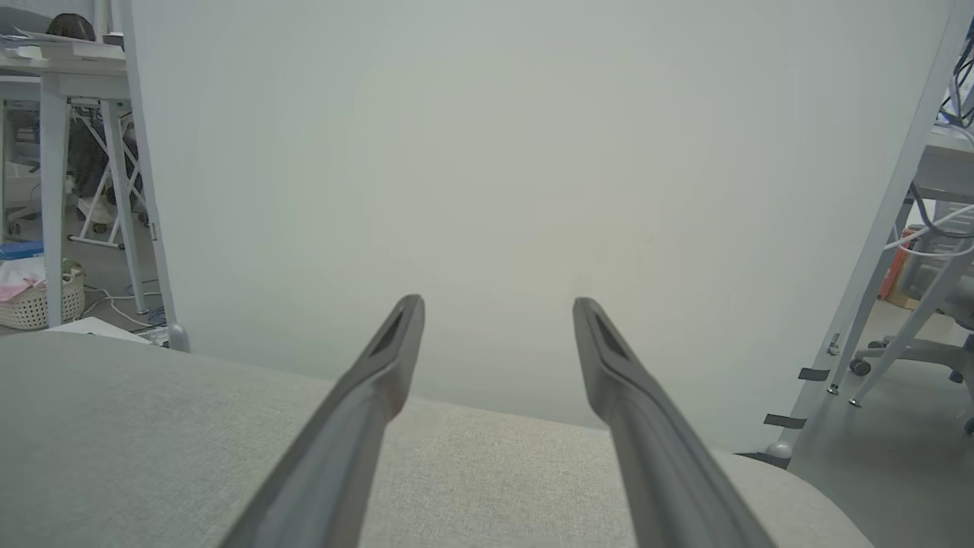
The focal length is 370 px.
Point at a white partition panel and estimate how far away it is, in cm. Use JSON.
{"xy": [494, 153], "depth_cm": 55.6}
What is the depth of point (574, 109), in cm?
51.9
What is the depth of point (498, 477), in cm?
33.9
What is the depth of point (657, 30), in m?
0.473
